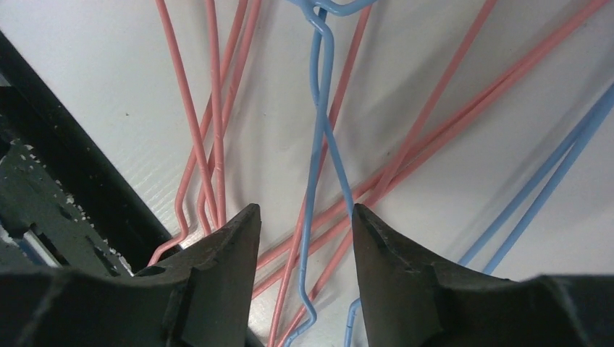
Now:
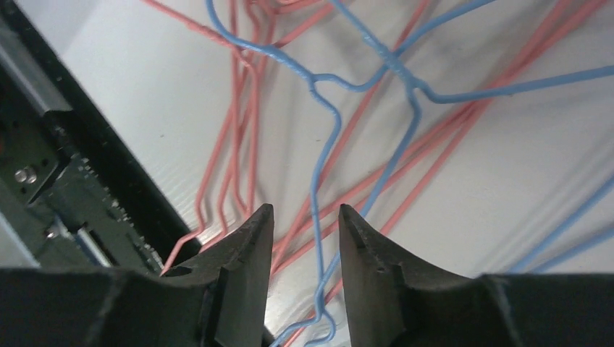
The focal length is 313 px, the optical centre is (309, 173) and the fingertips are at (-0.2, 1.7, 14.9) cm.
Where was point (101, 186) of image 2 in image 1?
[50, 178]
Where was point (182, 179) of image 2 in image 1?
[154, 168]
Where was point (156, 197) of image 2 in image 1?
[123, 190]
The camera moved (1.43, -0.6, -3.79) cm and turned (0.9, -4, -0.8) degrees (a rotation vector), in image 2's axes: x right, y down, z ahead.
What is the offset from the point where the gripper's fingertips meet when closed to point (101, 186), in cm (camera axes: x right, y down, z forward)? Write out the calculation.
Match in image 1: (50, 178)
Lens distortion: small
With the camera's turn undone = (50, 178) rotated by (-0.9, 4, 0.8) degrees = (85, 179)
Shift in x = 85 - 101 = -16 px
Pixels from centre = 85 - 309 = -224 px
Depth = (focal length * move right - pixels from centre * move ahead) / shift = (313 * 1.43 - (-224) * (-3.79)) / (-16) = (447.59 - 848.96) / (-16) = -401.37 / (-16) = 25.1 cm
Right of the camera ~ -16.9 cm
Down from the camera ~ 1.0 cm
From the fingertips = (right, down, depth) - fingertips = (-16.9, 1.0, 25.1) - (-0.2, 1.7, 14.9) = (-16.7, -0.7, 10.2) cm
If I closed now, would that point be between the fingertips? no
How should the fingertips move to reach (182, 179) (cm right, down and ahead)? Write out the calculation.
Match in image 1: (154, 168)
Lens distortion: small
With the camera's turn undone = (154, 168) rotated by (-0.9, 4, 0.8) degrees = (180, 171)
Shift in y = 171 - 179 = -8 px, too small to triangulate
Depth ~ 23.2 cm
Right of the camera = (x - centre x) * depth / focal length = (182 - 309) * 23.2 / 313 = -9.4 cm
Down from the camera = (y - centre y) * depth / focal length = (179 - 173) * 23.2 / 313 = 0.4 cm
From the fingertips = (right, down, depth) - fingertips = (-9.4, 0.4, 23.2) - (-0.2, 1.7, 14.9) = (-9.2, -1.3, 8.3) cm
If I closed now, would that point be between the fingertips? no
